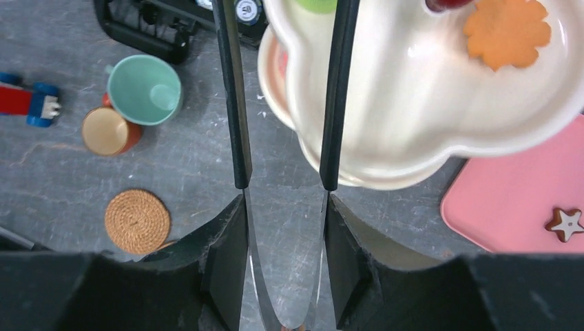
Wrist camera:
(1) If someone wrongly assumed the orange flower cookie and the teal cup were equally far from the camera, would they underestimate or overestimate how big the teal cup is compared with the orange flower cookie?
A. overestimate
B. underestimate
Solution: B
(2) Copying the photo's arrangement of the orange flower cookie and the teal cup onto a shelf, which side would the orange flower cookie occupy, left or right?
A. right
B. left
Solution: A
(3) Suppose a leash fixed at the camera lets a toy go as far as the orange flower cookie at most. Could the toy get to the teal cup?
A. yes
B. no
Solution: B
(4) Suppose the orange flower cookie is slid to the left in the camera's view while the gripper stays still. Relative to the gripper, is the orange flower cookie moving toward it or away from it?
A. toward it
B. away from it
Solution: A
